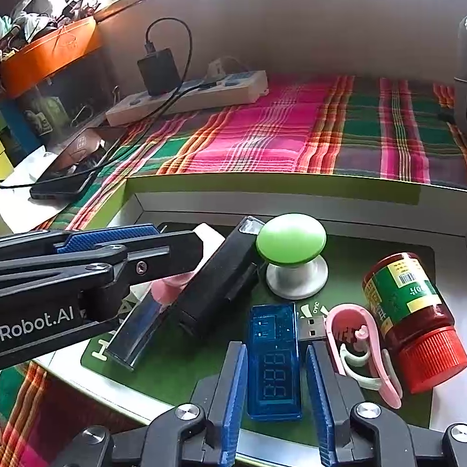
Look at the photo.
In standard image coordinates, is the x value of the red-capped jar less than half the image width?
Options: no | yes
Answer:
no
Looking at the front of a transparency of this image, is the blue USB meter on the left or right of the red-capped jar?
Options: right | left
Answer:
left
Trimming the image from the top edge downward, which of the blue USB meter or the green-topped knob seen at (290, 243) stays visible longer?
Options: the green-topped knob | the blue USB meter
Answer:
the blue USB meter
